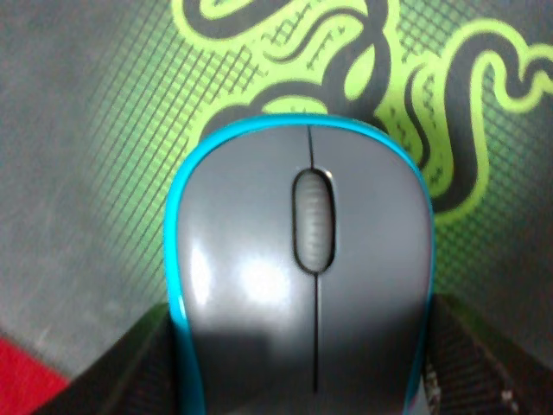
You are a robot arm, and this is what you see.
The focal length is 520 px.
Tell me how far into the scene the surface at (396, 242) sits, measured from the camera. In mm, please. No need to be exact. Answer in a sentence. Along the camera's viewing axis, the surface at (396, 242) is 98 mm out.
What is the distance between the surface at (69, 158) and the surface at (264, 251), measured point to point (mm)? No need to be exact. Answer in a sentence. The segment joining the surface at (69, 158) and the surface at (264, 251) has a length of 122 mm.
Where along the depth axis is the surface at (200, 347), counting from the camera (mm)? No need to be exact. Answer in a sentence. The distance between the lens and the surface at (200, 347) is 93 mm.
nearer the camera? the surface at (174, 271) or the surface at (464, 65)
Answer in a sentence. Between the surface at (464, 65) and the surface at (174, 271), the nearer to the camera turns out to be the surface at (174, 271).
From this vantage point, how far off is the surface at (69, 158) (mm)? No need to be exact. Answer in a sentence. The image puts the surface at (69, 158) at a depth of 188 mm.
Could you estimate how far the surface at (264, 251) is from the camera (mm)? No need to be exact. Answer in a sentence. The image puts the surface at (264, 251) at a depth of 93 mm.
